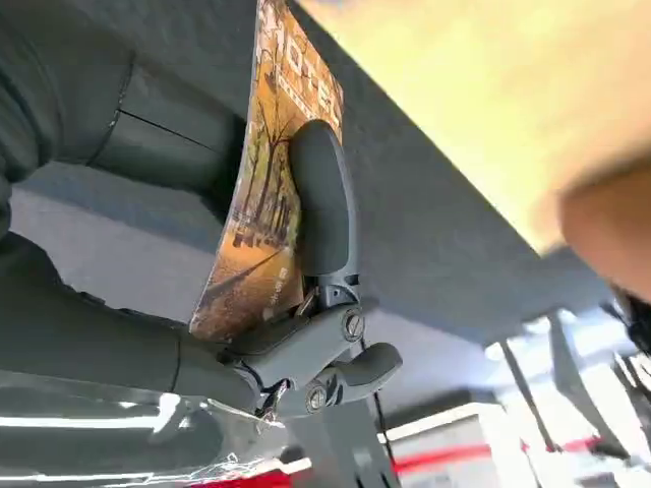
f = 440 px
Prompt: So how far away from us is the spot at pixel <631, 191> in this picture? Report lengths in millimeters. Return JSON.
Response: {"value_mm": 392}

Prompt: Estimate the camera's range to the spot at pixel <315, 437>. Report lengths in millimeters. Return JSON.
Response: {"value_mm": 1029}

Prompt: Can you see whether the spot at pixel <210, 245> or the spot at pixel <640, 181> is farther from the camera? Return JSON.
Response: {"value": "spot at pixel <210, 245>"}

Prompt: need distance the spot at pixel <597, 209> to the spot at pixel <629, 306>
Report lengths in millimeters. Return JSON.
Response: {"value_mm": 1676}

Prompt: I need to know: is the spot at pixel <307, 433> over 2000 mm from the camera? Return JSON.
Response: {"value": false}

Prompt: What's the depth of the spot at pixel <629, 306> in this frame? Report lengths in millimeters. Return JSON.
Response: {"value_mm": 1759}

